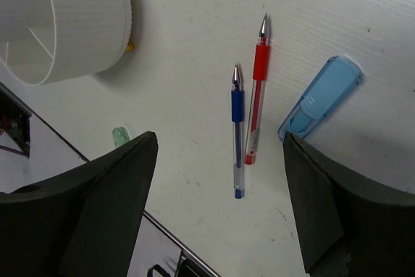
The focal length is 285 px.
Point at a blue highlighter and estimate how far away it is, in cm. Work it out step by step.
Location: (320, 98)
Edges: (305, 90), (330, 113)
Size in pixels = √((330 − 305)² + (113 − 90)²) = 34 px
True size ≈ 2.5 cm
Depth = focal length × true size ÷ size in pixels = 285 × 2.5 ÷ 34 = 21.0 cm
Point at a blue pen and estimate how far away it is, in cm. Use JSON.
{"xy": [236, 128], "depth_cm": 26.9}
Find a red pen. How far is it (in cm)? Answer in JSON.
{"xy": [257, 99], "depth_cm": 25.1}
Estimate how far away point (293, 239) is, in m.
0.276
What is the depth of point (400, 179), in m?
0.208
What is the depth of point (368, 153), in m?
0.215
